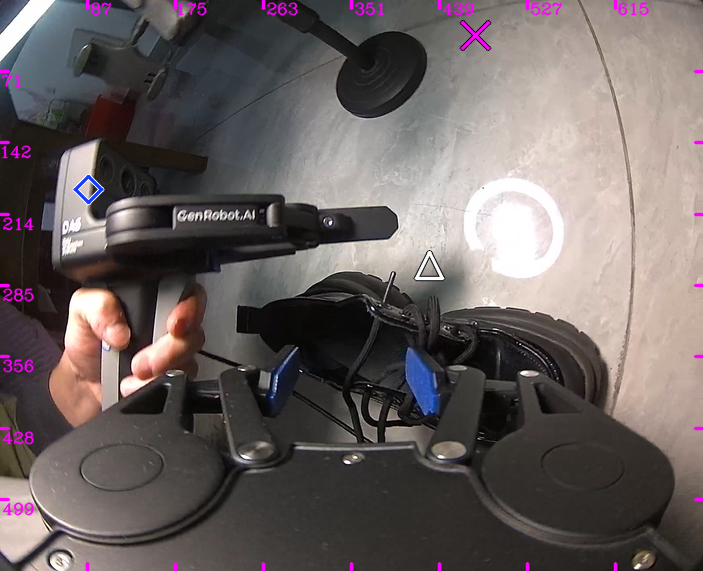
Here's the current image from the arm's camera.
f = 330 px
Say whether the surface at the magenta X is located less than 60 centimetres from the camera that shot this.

yep

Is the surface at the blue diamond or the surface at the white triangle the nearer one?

the surface at the blue diamond

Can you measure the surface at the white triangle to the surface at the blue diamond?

25.2 centimetres

